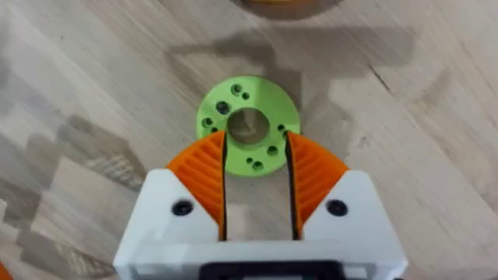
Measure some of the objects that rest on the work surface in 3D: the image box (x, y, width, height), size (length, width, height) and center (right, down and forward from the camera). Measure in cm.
- green ring: [196, 75, 104, 102]; [8.7, 8.0, 2.0]; [0.1, -1.4, 24.9] cm

